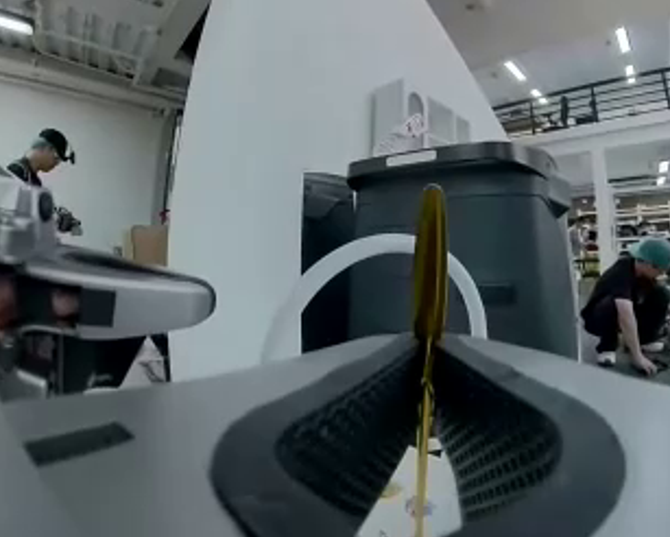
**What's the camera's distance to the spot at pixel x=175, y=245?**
74 cm

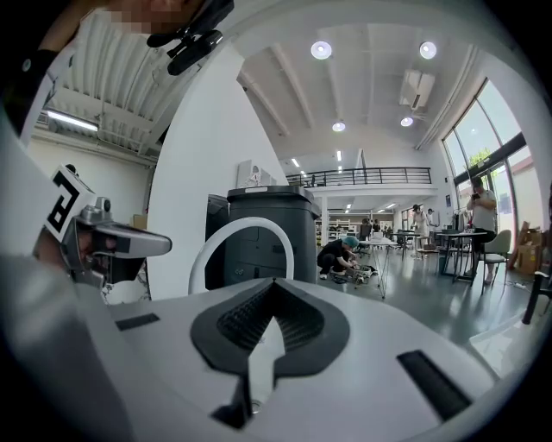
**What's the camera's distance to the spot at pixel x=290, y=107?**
433 cm

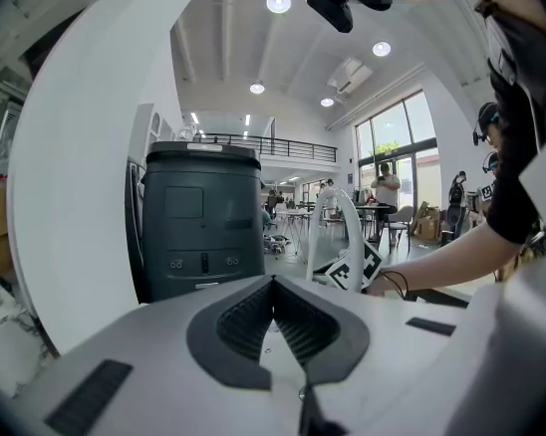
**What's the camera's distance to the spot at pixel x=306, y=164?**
585 cm

